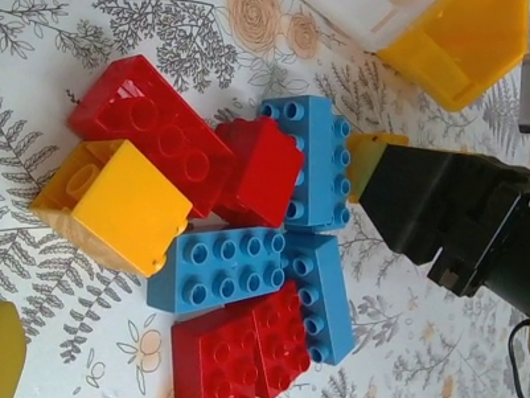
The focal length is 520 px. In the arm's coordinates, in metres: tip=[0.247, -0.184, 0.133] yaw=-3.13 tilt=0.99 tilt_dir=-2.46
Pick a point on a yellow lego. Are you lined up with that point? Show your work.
Yellow lego: pixel (107, 199)
Going straight down, the gripper lands at: (1, 260)
Gap right in the picture ≈ 0.020 m
Gap up in the picture ≈ 0.021 m
Picture right, in the arm's axes = (cos(yaw), sin(yaw)) = (cos(-3.13), sin(-3.13)) = (-1.000, -0.012)
Picture up, in the arm's axes = (-sin(yaw), cos(yaw)) = (0.012, -1.000)
Move = gap right × picture right + gap up × picture up = 0.020 × (-1.000, -0.012) + 0.021 × (0.012, -1.000) = (-0.020, -0.021) m
Goal = tip + move = (0.247, -0.184) + (-0.020, -0.021) = (0.227, -0.205) m
Length of the move = √((-0.020)² + (-0.021)²) = 0.029 m
Lined up (within 0.02 m)? 0.029 ≥ 0.02, so no
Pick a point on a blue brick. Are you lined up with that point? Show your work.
Blue brick: pixel (213, 267)
Going straight down, the gripper lands at: (1, 260)
Gap right in the picture ≈ 0.078 m
Gap up in the picture ≈ -0.010 m
Picture right, in the arm's axes = (cos(yaw), sin(yaw)) = (cos(-3.13), sin(-3.13)) = (-1.000, -0.012)
Picture up, in the arm's axes = (-sin(yaw), cos(yaw)) = (0.012, -1.000)
Move = gap right × picture right + gap up × picture up = 0.078 × (-1.000, -0.012) + (-0.010) × (0.012, -1.000) = (-0.078, 0.009) m
Goal = tip + move = (0.247, -0.184) + (-0.078, 0.009) = (0.169, -0.175) m
Length of the move = √((-0.078)² + 0.009²) = 0.079 m
Lined up (within 0.02 m)? 0.079 ≥ 0.02, so no
